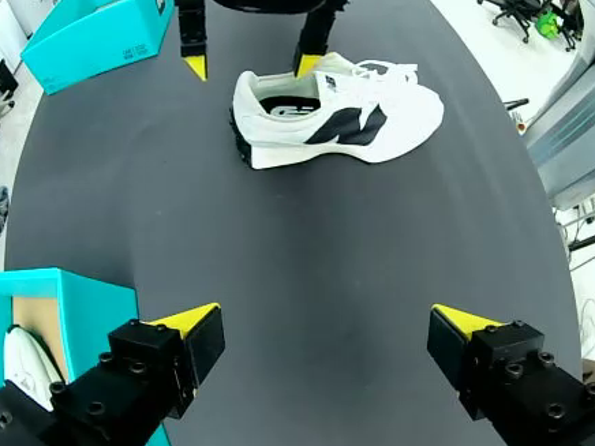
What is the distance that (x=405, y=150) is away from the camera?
36.5 cm

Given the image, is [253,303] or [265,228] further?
[265,228]

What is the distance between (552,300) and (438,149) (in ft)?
1.040

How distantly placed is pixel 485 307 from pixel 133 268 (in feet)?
1.509

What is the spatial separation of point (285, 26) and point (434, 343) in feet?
1.847

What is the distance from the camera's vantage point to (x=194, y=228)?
341mm

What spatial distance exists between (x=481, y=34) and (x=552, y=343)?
2.499 meters

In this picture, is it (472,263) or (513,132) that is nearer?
(472,263)

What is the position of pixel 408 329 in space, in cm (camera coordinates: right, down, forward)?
(12.9, 12.9, 30.9)

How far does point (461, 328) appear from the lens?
0.298ft

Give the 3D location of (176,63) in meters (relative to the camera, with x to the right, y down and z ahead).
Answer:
(-0.225, -0.278, 0.427)

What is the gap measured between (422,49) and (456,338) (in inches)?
22.31

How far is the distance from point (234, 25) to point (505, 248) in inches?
24.57

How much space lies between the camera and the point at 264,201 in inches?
13.91

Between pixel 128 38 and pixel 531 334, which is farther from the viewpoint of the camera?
pixel 128 38

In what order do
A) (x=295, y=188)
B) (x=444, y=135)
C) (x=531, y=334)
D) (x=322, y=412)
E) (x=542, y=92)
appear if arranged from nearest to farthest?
(x=531, y=334), (x=322, y=412), (x=295, y=188), (x=444, y=135), (x=542, y=92)

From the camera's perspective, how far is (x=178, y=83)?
41.1cm

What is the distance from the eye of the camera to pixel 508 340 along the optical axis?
6.8cm

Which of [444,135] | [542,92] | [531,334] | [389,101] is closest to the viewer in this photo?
[531,334]

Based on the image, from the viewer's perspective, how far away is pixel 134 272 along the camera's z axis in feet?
1.053

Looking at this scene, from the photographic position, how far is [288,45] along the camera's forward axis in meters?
0.443

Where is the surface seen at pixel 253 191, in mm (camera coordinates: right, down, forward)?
(-56, -39, 357)

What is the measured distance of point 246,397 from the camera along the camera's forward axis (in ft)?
0.929
